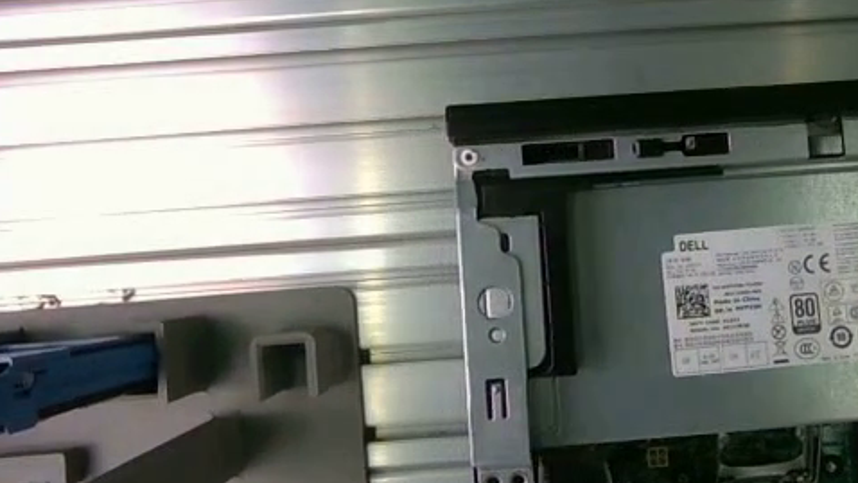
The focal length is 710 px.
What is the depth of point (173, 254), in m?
0.371
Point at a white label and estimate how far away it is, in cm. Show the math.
Pixel: (770, 297)
Opposite edges: (785, 226), (798, 364)
Size in pixels = √((798 − 785)² + (364 − 226)²) = 139 px
Real size ≈ 4.2 cm
Depth = focal length × real size ÷ size in pixels = 710 × 4.2 ÷ 139 = 21.5 cm
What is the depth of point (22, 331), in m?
0.361
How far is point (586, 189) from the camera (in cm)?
21.3
